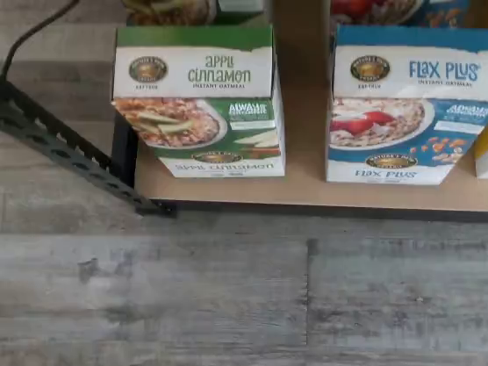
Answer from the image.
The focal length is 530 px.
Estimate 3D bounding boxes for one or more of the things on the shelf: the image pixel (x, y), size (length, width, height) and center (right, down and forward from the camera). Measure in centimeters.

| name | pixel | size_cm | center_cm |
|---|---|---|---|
| green oatmeal box | [206, 101] | [12.7, 7.8, 20.4] | [-2.4, -6.0, 51.8] |

